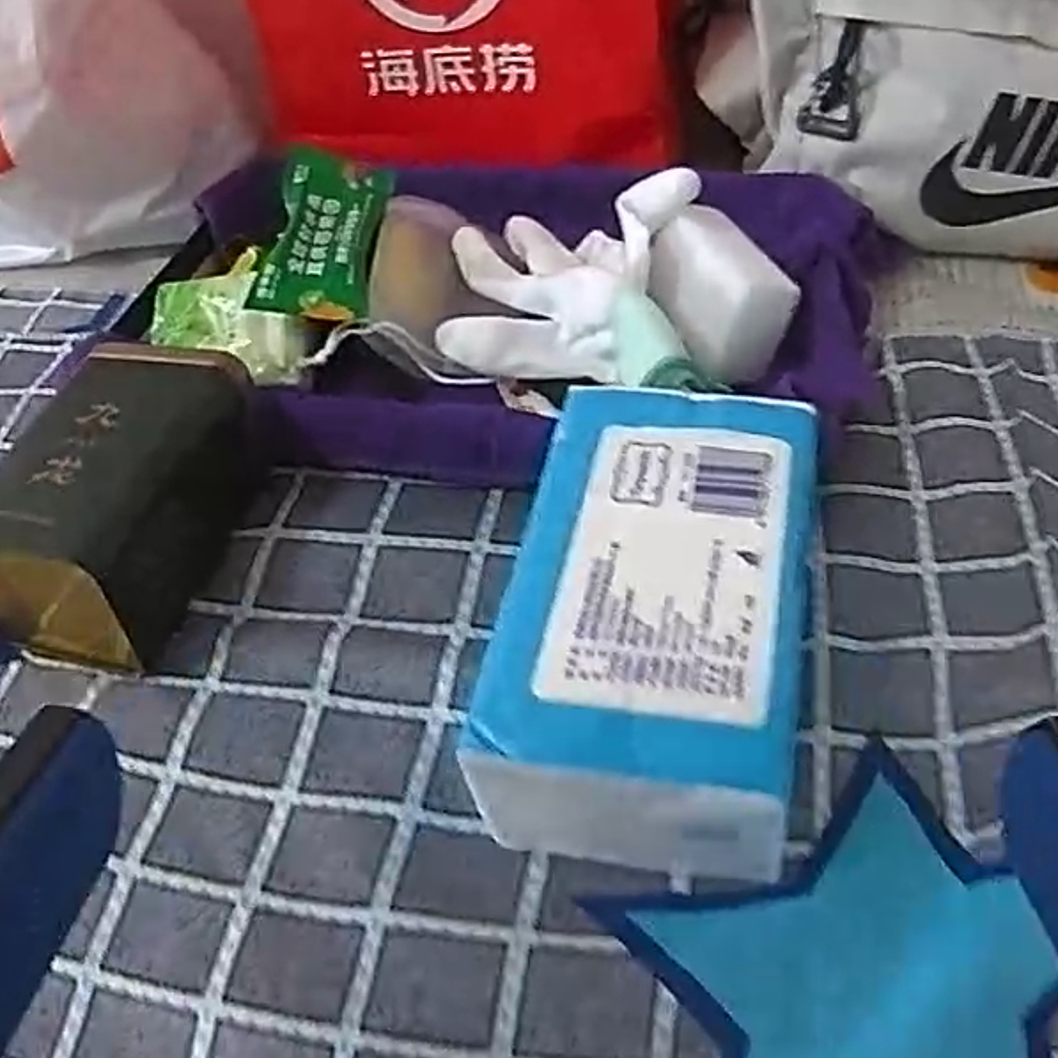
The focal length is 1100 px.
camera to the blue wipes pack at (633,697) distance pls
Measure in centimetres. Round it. It's 29 cm away.
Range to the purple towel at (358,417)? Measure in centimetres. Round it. Around 43 cm.
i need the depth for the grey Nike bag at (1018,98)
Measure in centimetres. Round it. The camera is 49 cm from the grey Nike bag at (1018,98).
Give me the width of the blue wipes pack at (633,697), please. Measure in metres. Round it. Close to 0.09 m.
